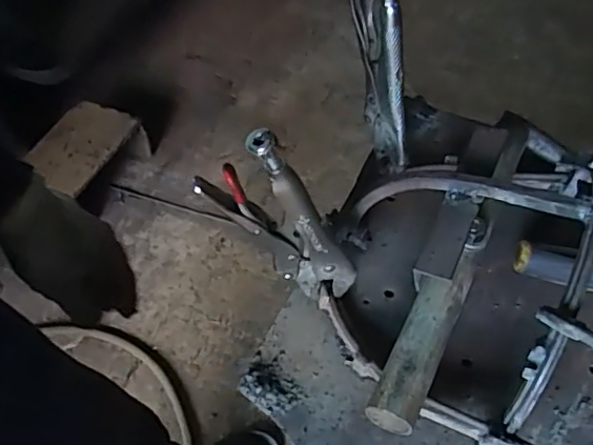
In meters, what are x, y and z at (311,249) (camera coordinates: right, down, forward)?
(0.010, 0.017, 0.381)

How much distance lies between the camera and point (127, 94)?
189.5 centimetres

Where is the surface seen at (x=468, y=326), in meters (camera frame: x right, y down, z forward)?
(0.132, 0.080, 0.451)

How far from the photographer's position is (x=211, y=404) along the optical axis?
4.185 feet

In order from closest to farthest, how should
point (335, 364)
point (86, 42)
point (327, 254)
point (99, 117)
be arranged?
1. point (327, 254)
2. point (335, 364)
3. point (99, 117)
4. point (86, 42)

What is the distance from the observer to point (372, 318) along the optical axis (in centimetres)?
45.6

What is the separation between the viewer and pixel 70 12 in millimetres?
1964

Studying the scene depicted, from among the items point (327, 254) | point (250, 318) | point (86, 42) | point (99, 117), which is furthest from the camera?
point (86, 42)

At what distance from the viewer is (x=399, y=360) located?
38.5cm

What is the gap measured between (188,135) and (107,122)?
22.1 cm

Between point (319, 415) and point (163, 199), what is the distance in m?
1.306

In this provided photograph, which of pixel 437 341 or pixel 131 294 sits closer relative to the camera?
pixel 437 341

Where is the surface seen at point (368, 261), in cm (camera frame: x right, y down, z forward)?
(5.9, 3.2, 49.1)

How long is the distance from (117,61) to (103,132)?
467mm

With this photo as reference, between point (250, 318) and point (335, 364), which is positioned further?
point (250, 318)

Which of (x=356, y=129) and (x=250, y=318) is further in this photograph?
(x=356, y=129)

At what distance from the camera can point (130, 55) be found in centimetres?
199.0

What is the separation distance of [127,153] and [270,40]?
67.4cm

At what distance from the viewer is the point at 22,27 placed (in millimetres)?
1874

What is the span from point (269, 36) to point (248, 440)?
1.392 m

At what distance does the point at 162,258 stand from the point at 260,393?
1.166 meters

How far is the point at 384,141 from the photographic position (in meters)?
0.493

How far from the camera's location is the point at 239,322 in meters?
1.404
